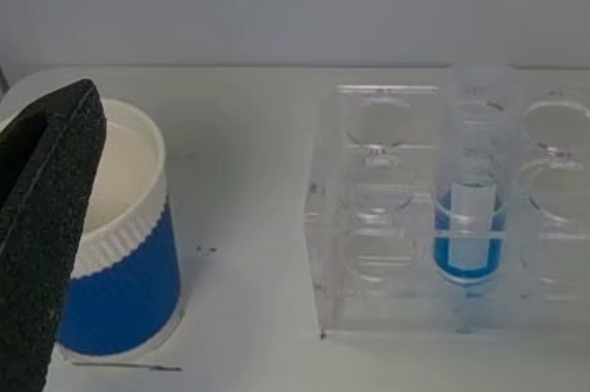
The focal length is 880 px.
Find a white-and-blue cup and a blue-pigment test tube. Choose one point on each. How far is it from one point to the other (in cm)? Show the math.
White-and-blue cup: pixel (124, 290), depth ~ 35.2 cm
Blue-pigment test tube: pixel (470, 123), depth ~ 30.0 cm
Difference across the image ~ 14.9 cm
Depth difference = 35.2 - 30.0 = 5.2 cm
Distance = sqrt(difference across the image**2 + depth difference**2) = sqrt(14.9**2 + 5.2**2) = 15.8 cm
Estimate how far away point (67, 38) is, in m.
0.50
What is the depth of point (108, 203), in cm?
33.9
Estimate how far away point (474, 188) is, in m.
0.32
